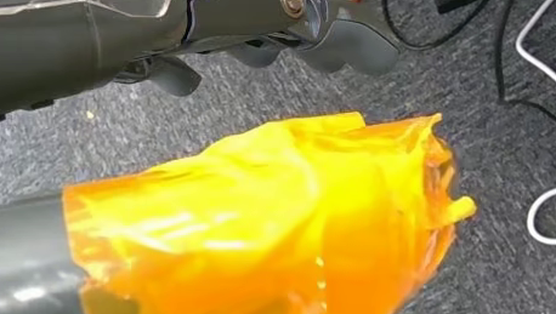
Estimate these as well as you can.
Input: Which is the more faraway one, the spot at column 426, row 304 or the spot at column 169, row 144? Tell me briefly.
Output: The spot at column 169, row 144 is more distant.
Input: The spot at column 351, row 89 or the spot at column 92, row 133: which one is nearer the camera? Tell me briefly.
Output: The spot at column 351, row 89 is in front.
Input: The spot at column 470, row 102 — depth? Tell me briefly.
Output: It's 72.5 cm away.
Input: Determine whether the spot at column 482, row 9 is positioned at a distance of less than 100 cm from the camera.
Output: yes
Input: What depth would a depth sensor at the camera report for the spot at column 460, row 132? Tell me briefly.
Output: Around 71.9 cm.
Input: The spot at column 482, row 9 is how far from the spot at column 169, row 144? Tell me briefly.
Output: Around 52.3 cm.
